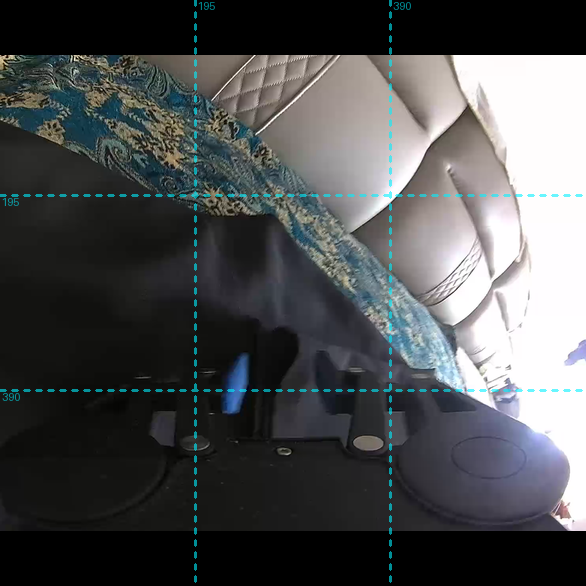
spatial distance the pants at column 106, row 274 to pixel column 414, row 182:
54.3 cm.
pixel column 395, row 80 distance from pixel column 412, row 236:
31.0 cm.
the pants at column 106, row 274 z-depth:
11.3 cm.
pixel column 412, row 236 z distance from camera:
56.7 cm.
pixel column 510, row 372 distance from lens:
157.0 cm.
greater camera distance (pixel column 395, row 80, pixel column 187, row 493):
Pixel column 395, row 80.
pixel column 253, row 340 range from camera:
15.8 cm.
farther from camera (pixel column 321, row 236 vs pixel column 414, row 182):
Pixel column 414, row 182.
